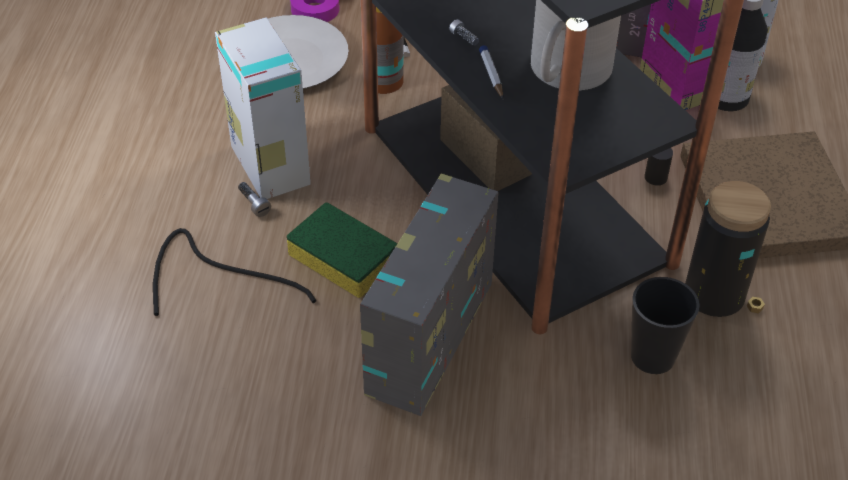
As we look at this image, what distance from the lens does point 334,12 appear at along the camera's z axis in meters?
1.73

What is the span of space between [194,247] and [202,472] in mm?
301

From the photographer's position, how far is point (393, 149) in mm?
1545

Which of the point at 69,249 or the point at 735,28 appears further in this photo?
the point at 69,249

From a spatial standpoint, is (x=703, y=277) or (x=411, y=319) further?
(x=703, y=277)

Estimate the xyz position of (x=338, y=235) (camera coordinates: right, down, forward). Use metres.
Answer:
(-0.097, -0.005, 1.412)

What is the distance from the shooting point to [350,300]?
1.39 metres

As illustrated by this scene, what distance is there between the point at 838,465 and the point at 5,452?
0.84 m

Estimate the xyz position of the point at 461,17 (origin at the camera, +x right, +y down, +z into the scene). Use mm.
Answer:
(42, -250, 1396)

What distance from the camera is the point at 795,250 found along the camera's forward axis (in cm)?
143.6

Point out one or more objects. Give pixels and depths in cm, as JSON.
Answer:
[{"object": "sponge", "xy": [340, 248], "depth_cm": 139.9}]

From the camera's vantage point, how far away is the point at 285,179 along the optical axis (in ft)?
4.88

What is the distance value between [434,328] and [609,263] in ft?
0.94

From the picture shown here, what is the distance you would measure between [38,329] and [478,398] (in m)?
0.49

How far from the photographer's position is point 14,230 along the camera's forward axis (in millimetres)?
1458

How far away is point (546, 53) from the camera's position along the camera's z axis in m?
1.25

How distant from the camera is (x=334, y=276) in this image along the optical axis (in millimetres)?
1395

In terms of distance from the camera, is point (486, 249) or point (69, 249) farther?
point (69, 249)
